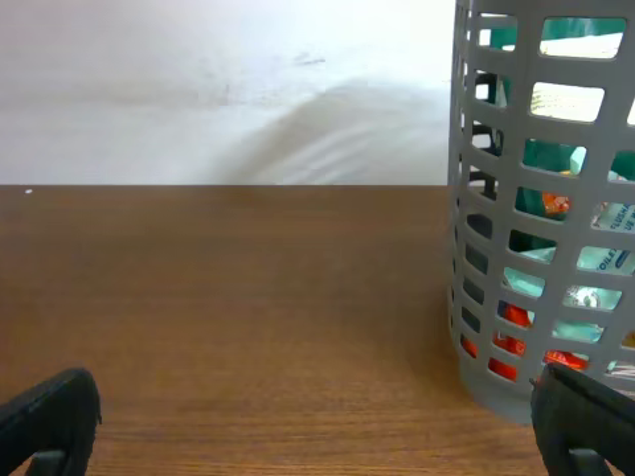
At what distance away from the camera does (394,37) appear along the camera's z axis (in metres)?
0.531

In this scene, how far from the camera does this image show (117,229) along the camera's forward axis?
1.726 ft

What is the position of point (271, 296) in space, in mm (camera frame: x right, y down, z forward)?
(-43, 55, 406)

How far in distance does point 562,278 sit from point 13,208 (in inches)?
25.65

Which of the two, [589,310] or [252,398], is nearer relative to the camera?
[589,310]

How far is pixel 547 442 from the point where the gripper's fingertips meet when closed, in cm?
4.7

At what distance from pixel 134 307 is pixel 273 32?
14.42 inches

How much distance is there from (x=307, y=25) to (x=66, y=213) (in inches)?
15.42

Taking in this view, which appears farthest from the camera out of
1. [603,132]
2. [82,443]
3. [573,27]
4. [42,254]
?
[42,254]

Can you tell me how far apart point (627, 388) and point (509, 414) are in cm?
7.4

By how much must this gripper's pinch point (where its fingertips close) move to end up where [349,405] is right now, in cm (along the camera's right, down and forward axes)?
(2.2, 8.3, 20.4)

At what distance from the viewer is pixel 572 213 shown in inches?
7.22

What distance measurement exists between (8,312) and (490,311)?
1.340ft

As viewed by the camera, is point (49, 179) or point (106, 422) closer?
point (106, 422)

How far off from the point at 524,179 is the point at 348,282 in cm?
25.5

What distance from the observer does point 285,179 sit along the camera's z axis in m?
0.632

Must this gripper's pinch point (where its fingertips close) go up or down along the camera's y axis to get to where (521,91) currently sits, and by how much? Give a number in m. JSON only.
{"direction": "up", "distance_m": 0.092}

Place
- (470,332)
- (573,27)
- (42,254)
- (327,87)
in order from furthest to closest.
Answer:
1. (327,87)
2. (42,254)
3. (573,27)
4. (470,332)

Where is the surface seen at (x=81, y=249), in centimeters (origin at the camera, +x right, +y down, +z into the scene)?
(-26.6, 1.3, 48.7)

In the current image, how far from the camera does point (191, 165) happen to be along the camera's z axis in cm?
62.7

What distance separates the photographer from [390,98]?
1.863 feet

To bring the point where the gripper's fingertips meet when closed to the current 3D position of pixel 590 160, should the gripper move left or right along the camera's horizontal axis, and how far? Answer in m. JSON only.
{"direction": "right", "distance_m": 0.108}

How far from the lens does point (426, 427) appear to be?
0.282 metres

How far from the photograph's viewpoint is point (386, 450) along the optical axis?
0.269 meters

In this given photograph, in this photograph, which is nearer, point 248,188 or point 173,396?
point 173,396

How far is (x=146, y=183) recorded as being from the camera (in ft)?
2.108

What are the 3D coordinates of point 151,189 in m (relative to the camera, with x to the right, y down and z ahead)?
(-0.241, -0.070, 0.629)
